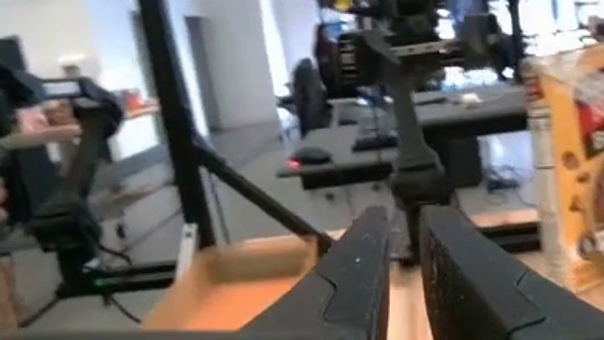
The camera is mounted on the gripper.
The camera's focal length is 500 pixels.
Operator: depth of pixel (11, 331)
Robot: About 2.83 meters
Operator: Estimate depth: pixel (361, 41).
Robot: About 0.52 meters
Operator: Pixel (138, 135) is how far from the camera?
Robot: About 3.82 meters
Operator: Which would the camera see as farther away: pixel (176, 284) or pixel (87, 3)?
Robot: Pixel (87, 3)
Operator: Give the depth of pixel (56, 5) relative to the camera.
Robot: About 4.94 meters
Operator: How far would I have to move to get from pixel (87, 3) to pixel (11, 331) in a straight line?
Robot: About 3.30 meters
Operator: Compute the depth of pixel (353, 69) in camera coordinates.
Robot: About 0.54 meters
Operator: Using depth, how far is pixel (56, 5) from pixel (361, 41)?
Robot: About 5.21 meters
